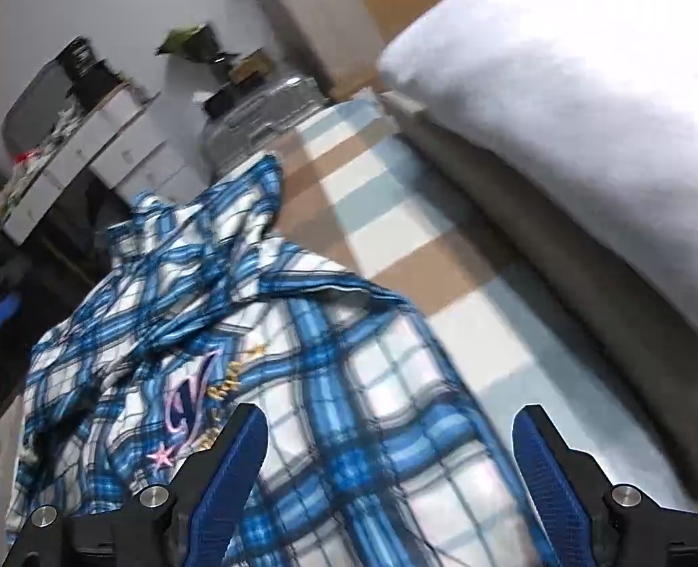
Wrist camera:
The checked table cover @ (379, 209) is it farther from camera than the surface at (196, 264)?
no
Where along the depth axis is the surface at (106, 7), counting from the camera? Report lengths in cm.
144.3
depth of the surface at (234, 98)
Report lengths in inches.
60.9
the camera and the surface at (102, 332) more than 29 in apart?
no
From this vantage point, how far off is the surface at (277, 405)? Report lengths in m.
0.259
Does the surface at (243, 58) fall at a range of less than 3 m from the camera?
yes
